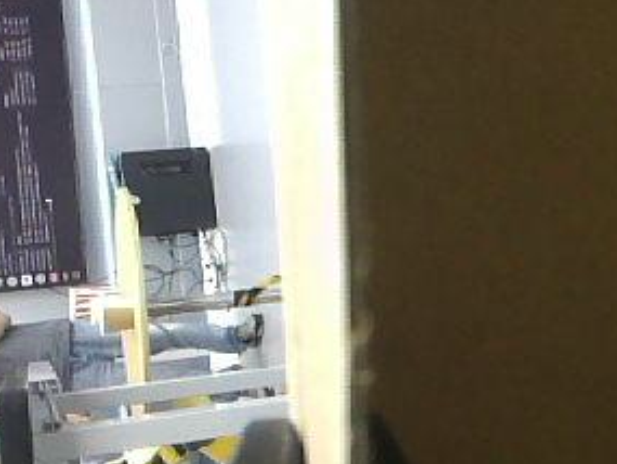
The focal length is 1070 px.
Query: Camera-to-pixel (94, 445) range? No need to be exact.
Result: That's 6 ft.
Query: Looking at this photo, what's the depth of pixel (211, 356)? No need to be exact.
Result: 16 ft from the camera.
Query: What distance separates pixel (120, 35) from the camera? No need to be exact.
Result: Looks like 18 ft.
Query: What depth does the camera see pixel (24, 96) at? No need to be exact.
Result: About 17 ft.
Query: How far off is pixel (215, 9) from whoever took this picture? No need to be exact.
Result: Maybe 17 ft.
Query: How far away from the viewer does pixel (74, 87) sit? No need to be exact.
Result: About 18 ft.
